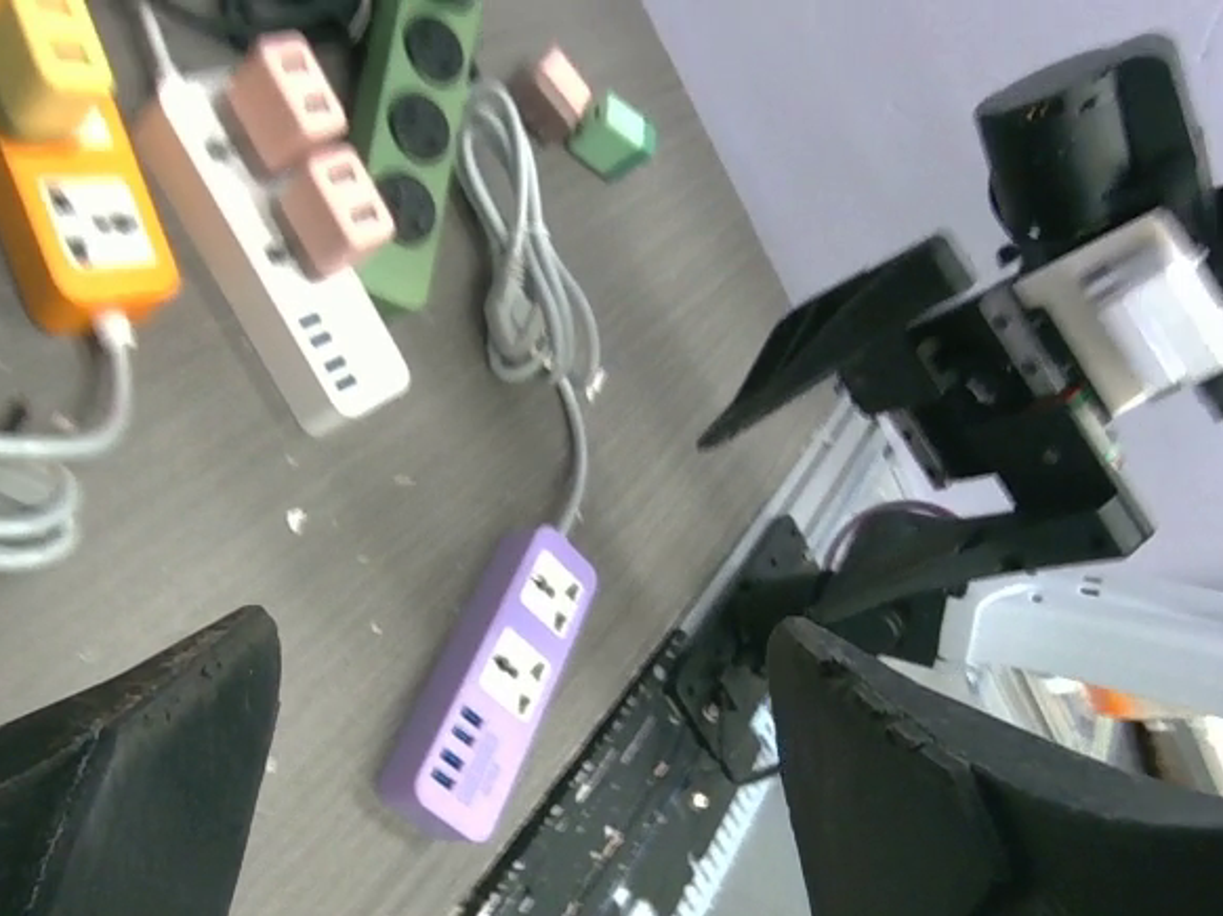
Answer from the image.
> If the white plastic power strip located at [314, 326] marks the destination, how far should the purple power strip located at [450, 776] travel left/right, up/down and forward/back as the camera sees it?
6.0 centimetres to the left, 19.8 centimetres up and 0.1 centimetres back.
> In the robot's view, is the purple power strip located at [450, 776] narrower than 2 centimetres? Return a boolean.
False
